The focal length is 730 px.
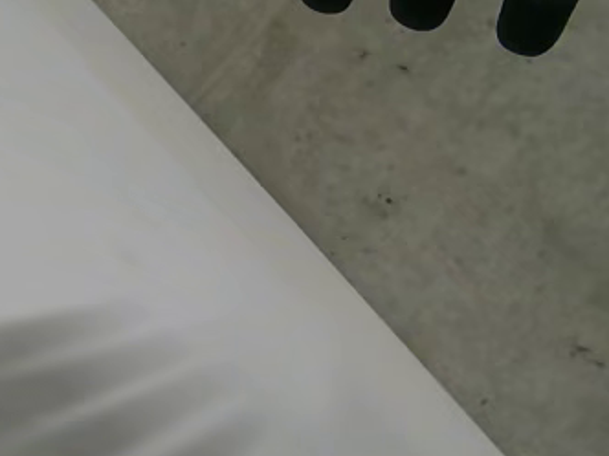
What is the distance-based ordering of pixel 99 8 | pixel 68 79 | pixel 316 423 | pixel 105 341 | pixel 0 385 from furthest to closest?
pixel 99 8, pixel 68 79, pixel 316 423, pixel 105 341, pixel 0 385

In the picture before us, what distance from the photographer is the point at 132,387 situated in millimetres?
276

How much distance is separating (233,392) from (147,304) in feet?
0.191

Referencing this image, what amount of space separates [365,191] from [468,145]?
9.6 cm

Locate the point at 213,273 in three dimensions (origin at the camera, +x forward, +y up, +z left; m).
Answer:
(0.430, -0.028, 0.055)

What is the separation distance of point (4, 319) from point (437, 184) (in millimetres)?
477

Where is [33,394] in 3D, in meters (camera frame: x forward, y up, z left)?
(0.229, -0.056, 0.090)

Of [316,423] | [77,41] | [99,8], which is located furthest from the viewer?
[99,8]

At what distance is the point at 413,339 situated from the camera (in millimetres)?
669

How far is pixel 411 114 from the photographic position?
0.668 metres

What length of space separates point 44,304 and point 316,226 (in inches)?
17.27

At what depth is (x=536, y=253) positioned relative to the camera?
2.095 ft

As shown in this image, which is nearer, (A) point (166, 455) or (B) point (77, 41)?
(A) point (166, 455)

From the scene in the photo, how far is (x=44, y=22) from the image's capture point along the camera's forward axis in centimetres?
55.4

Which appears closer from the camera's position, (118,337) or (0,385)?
(0,385)

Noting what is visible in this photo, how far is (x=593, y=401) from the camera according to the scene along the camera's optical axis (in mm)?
626

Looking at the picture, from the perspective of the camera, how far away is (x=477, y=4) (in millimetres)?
652

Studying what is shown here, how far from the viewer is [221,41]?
722mm

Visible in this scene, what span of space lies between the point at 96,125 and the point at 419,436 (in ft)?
0.991

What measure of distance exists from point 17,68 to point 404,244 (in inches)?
14.74

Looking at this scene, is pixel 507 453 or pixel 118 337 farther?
pixel 507 453

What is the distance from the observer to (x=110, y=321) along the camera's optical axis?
0.984 ft

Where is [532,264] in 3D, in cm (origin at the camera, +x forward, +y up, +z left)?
(64.0, -3.2, -18.9)
